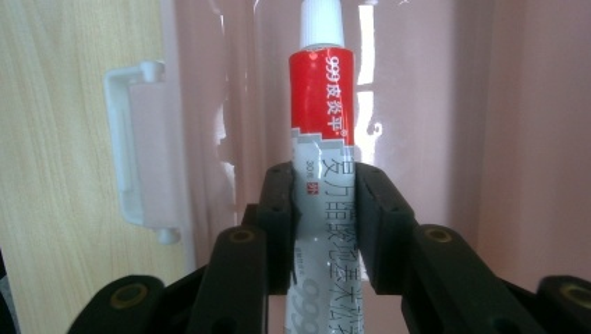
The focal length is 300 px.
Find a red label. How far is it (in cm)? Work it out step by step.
Position in the image: (321, 67)
Endpoints: (321, 49), (321, 134)
Size in pixels = 134 − 49 = 85 px
True size ≈ 2.1 cm
Depth = focal length × true size ÷ size in pixels = 300 × 2.1 ÷ 85 = 7.4 cm
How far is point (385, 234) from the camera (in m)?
0.07
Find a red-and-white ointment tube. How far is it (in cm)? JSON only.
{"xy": [325, 309], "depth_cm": 8.3}
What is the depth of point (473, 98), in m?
0.19
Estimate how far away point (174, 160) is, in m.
0.19
